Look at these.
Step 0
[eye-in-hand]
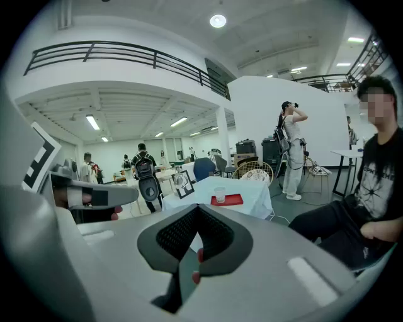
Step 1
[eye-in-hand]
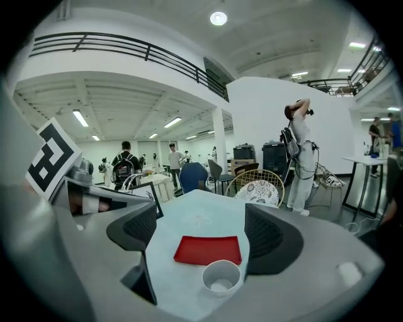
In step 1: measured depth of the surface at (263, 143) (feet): 8
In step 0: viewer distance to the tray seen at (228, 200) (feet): 2
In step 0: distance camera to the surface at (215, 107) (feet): 10
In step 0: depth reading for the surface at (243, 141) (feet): 9
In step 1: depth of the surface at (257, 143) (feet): 8
